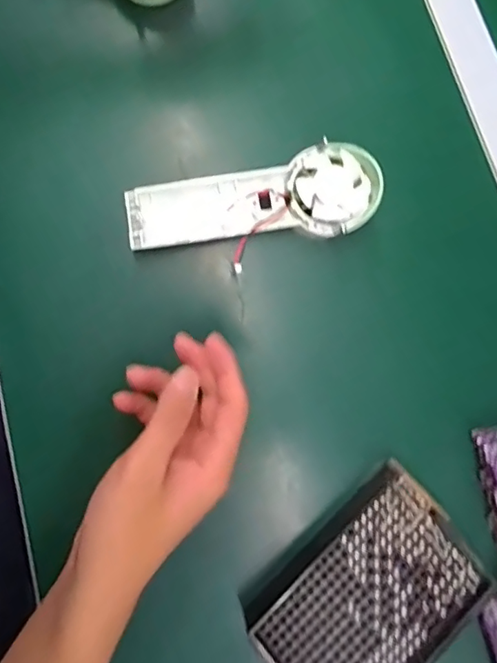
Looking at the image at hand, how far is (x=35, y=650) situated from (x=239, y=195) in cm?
29.1

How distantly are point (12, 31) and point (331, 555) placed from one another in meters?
0.462

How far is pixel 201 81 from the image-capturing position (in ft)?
1.557

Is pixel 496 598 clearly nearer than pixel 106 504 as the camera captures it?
No

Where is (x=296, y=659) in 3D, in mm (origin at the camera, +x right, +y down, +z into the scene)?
(26, 184, 391)

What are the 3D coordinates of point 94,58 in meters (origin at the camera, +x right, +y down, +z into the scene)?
(-0.145, -0.255, 0.424)

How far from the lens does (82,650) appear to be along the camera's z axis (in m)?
0.325

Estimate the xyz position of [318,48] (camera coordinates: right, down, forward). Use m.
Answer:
(0.070, -0.287, 0.466)

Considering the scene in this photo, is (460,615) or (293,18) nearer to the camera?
(460,615)

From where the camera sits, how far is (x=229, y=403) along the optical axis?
0.347 m

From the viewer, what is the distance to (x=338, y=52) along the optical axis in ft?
1.532

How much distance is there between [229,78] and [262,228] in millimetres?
223

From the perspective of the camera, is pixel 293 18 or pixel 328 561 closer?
pixel 328 561

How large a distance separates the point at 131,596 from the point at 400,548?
0.572 ft

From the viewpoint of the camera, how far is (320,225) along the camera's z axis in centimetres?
36.1

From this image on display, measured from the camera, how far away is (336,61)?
47.2 centimetres

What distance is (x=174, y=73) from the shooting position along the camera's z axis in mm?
461

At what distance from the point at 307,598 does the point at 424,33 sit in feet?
1.515

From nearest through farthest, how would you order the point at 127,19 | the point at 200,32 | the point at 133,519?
the point at 133,519, the point at 127,19, the point at 200,32

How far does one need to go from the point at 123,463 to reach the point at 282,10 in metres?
0.410

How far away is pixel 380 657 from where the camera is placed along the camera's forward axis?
0.398 meters

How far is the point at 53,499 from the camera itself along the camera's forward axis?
0.401 meters

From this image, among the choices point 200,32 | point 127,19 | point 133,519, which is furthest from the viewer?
point 200,32
